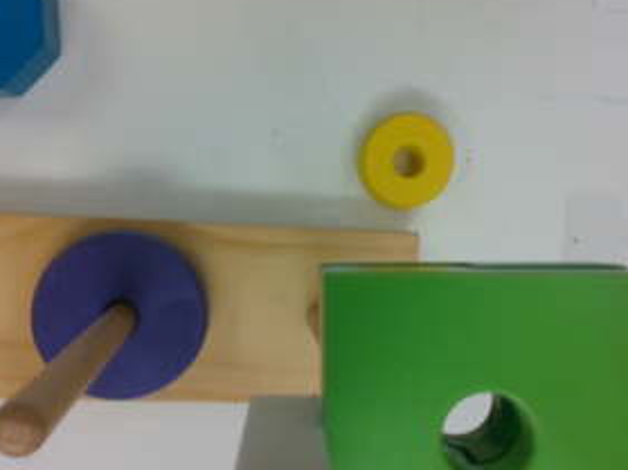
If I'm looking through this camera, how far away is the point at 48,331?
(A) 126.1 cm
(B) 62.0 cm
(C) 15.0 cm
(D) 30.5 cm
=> (D)
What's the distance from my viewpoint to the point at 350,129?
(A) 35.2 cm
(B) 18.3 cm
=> (A)
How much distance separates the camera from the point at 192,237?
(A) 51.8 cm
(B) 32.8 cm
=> (B)
